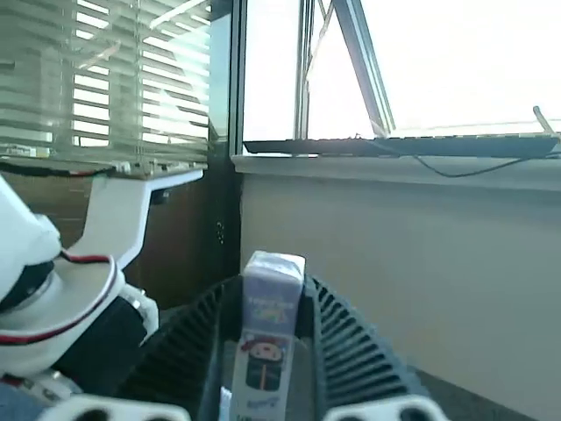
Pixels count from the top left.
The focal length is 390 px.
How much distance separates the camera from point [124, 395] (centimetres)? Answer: 7.6 cm
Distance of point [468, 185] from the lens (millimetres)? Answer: 414 mm
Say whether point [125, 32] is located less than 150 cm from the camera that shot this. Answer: Yes
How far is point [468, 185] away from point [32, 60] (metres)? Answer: 0.606 m
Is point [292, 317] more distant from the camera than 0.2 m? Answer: No
